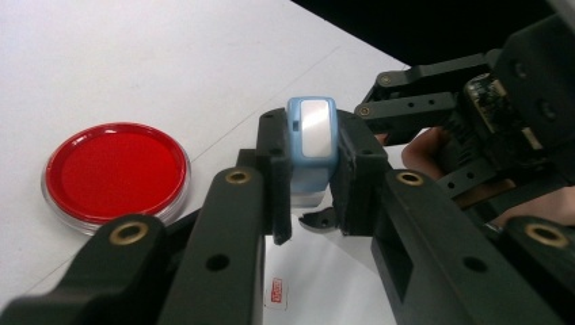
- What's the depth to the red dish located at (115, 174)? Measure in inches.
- It's roughly 6.9 in from the lens.
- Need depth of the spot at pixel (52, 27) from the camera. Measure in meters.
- Around 0.258 m.
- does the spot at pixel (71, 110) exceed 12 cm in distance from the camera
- yes
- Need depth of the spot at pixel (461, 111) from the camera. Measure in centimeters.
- Roughly 14.5 cm.
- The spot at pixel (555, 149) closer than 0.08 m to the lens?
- no
